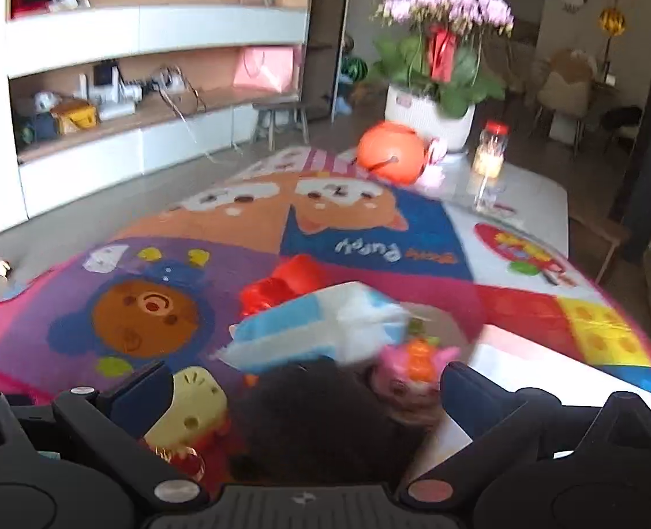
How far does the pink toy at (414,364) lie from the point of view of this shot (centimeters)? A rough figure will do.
It's about 24 cm away.
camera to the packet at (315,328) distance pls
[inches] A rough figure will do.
Looks like 10 in.
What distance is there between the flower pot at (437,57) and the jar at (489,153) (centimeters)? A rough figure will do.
Close to 30 cm.
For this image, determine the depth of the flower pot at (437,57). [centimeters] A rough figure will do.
104 cm or so.
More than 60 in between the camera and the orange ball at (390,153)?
no
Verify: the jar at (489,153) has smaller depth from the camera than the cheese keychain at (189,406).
no
